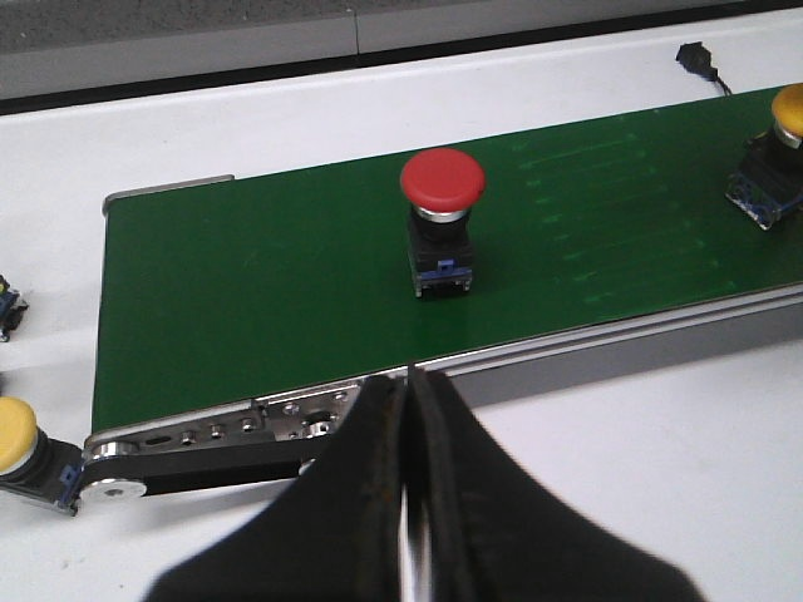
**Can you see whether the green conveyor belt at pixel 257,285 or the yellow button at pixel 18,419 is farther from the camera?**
The green conveyor belt

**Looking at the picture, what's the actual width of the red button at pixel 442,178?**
4 cm

